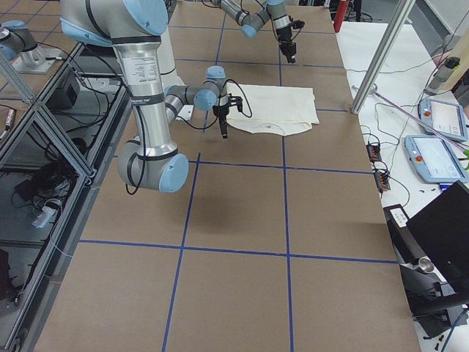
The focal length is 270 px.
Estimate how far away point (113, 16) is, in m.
0.595
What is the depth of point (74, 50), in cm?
184.6
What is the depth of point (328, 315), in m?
0.892
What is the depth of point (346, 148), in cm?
130.5
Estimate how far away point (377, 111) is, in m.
1.609
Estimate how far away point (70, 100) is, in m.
2.479
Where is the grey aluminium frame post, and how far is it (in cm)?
(401, 12), 102.1 cm
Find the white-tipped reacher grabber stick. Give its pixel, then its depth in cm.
(396, 105), 158.8 cm
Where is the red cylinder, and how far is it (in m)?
(341, 11), 1.990 m
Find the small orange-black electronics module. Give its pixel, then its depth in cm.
(373, 151), 138.3 cm
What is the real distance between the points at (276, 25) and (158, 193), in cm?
99.7
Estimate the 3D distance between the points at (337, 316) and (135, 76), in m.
0.945
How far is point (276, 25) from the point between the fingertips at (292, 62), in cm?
20.5
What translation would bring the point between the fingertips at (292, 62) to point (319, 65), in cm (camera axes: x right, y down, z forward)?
22.2, -8.0, 24.3
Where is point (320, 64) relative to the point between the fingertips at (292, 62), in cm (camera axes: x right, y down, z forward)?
23.2, -8.6, 24.7
